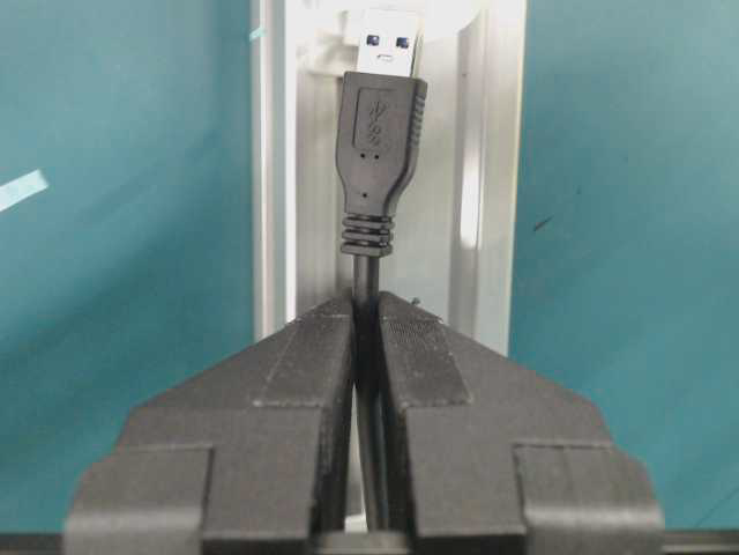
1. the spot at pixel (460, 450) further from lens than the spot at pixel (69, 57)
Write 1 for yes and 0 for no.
0
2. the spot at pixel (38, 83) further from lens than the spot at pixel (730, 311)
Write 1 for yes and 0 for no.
0
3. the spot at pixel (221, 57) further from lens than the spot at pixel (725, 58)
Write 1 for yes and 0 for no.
0
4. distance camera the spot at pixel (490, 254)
About 18.3 cm.
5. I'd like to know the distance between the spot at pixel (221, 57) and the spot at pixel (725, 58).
It comes to 16.3 cm.
